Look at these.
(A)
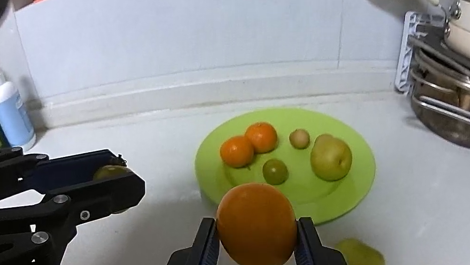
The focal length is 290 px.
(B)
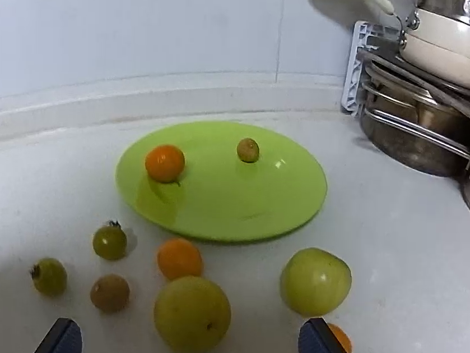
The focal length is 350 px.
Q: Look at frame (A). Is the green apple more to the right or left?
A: right
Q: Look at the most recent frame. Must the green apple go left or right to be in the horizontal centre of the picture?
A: left
